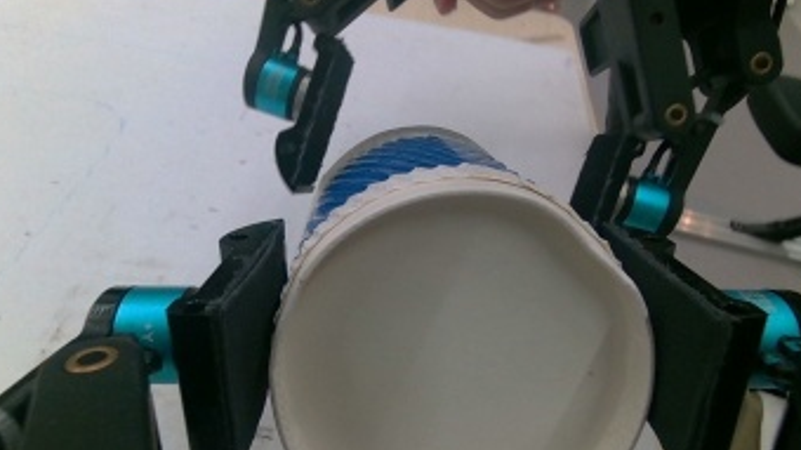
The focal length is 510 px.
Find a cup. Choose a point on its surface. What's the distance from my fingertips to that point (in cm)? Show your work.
Where the fingertips would meet: pixel (437, 285), depth ≈ 11.4 cm
Cup: pixel (460, 359), depth ≈ 8.2 cm
Ahead = object depth - fingertip depth = 8.2 - 11.4 = -3.2 cm
Right of the fingertips ≈ 0.1 cm
Down from the fingertips ≈ 1.0 cm
Total distance = √(ahead² + right² + down²) = √((-3.2)² + 0.1² + 1.0²) = 3.4 cm
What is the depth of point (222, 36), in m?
0.398
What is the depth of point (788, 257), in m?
1.255
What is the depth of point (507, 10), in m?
0.171
